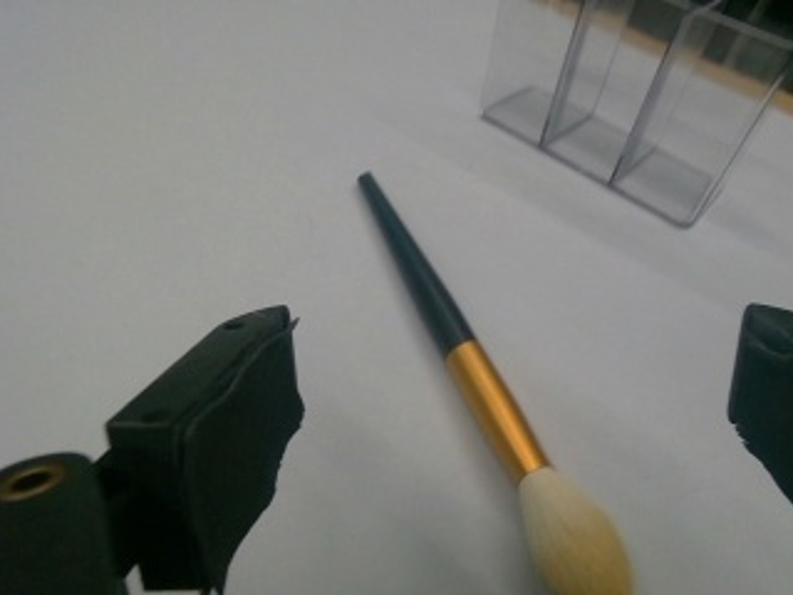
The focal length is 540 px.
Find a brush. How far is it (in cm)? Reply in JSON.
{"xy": [581, 559], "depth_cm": 12.9}
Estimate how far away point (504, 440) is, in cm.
15.3
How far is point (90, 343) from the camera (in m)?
0.160
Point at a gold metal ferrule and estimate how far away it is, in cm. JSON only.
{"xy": [474, 375], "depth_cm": 16.4}
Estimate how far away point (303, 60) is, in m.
0.302
